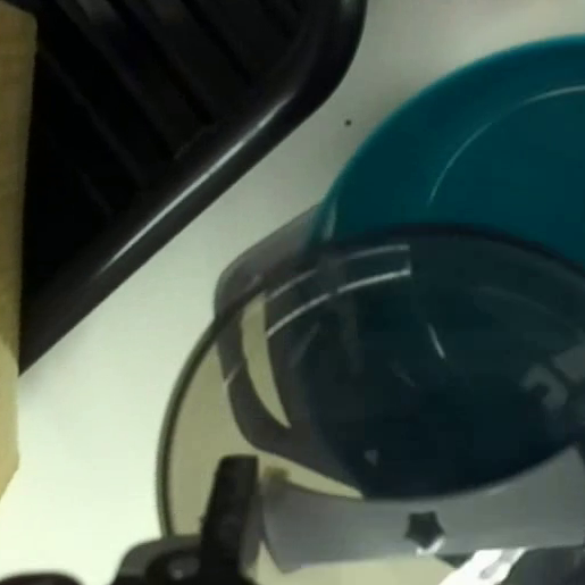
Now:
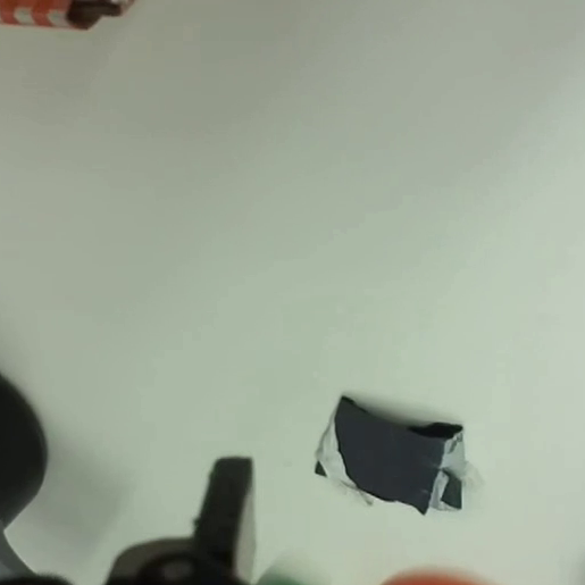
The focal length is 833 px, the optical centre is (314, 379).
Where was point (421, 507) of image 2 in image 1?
out of view
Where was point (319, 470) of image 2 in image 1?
out of view
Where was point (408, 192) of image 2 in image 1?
out of view
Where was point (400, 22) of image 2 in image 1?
hidden
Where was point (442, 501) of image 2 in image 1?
out of view
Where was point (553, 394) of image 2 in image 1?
out of view
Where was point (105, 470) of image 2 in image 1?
out of view
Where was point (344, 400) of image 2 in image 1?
out of view
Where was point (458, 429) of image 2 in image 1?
out of view
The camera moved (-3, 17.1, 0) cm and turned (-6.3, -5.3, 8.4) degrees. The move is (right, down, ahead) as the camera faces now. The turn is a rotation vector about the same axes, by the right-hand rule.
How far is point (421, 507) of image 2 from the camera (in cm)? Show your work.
Match in image 1: out of view, so can't triangulate
Estimated depth ≈ 40.9 cm
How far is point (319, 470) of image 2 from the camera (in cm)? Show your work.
Match in image 1: out of view, so can't triangulate
Estimated depth ≈ 42.9 cm
